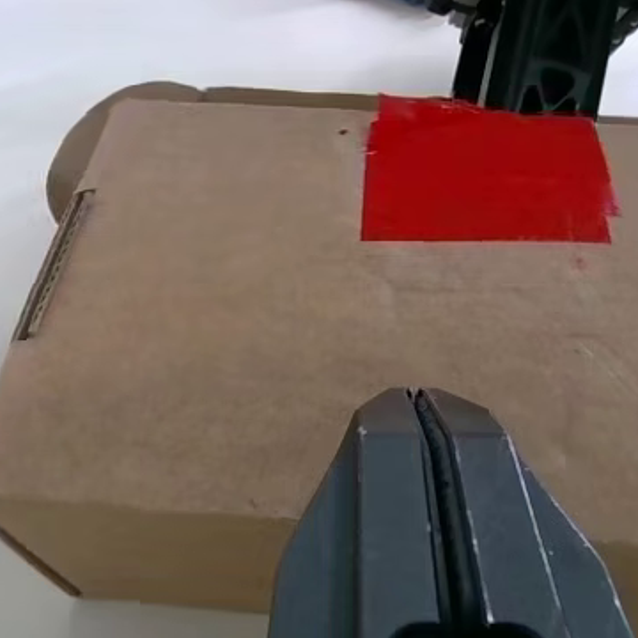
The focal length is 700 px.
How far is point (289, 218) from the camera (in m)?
0.127
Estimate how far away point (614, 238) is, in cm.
12.5
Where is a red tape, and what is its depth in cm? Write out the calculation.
Location: (459, 172)
Edge pixels: (366, 168), (609, 170)
Size in the image = √((609 - 366)² + (170 - 168)²) = 243 px
Real size ≈ 4.7 cm
Distance from the camera = focal length · real size / size in the image = 700 · 4.7 / 243 = 13.5 cm
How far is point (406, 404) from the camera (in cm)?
8.7
